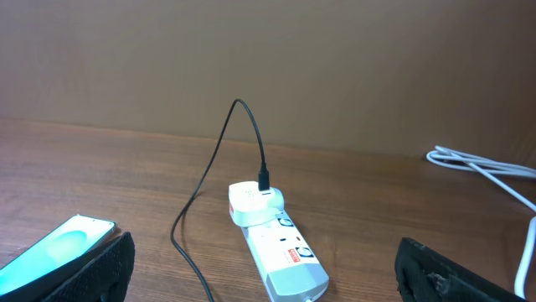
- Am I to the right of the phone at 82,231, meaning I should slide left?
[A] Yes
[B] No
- A
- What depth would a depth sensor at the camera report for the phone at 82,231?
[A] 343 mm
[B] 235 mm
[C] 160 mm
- A
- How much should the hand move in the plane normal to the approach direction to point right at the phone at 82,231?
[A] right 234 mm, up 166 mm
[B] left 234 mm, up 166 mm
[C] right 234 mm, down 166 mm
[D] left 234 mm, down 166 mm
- D
